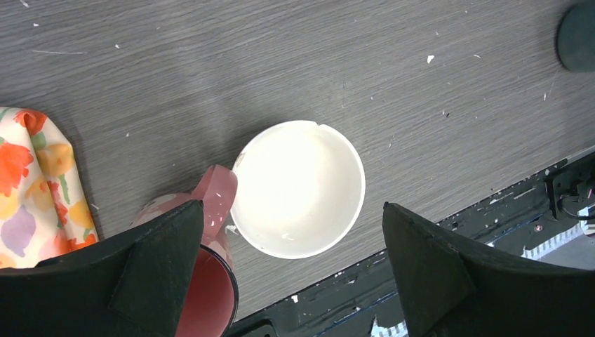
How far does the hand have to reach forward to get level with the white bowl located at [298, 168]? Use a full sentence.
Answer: The fingertips would draw even with the white bowl located at [298, 168] after a forward move of 11.2 centimeters.
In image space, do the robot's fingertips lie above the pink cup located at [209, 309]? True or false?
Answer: True.
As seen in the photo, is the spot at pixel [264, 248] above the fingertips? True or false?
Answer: False.
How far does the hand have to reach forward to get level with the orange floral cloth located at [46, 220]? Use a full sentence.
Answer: The fingertips would draw even with the orange floral cloth located at [46, 220] after a forward move of 3.2 centimeters.
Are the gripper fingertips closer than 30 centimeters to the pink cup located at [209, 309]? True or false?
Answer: true
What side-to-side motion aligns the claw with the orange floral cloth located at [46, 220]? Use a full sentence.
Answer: Lining my fingers up with the orange floral cloth located at [46, 220] takes a sideways move of 18.3 centimeters left.
